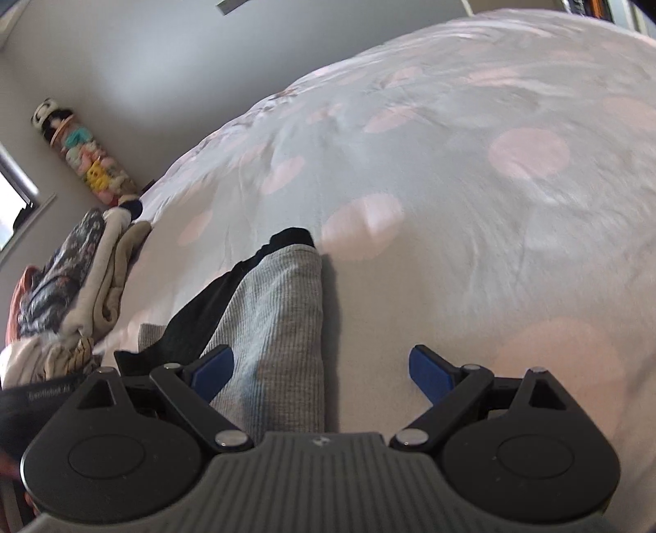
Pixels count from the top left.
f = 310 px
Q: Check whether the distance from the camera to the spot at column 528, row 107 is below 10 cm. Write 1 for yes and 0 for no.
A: 0
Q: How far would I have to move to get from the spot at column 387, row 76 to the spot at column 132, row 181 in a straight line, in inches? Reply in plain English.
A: The spot at column 132, row 181 lies at a distance from the spot at column 387, row 76 of about 77 in.
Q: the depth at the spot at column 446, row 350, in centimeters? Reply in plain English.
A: From the lens, the spot at column 446, row 350 is about 14 cm away.
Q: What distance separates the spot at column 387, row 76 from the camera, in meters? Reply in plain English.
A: In camera coordinates, the spot at column 387, row 76 has a depth of 0.45 m.
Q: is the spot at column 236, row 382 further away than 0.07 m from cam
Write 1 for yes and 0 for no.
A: 1
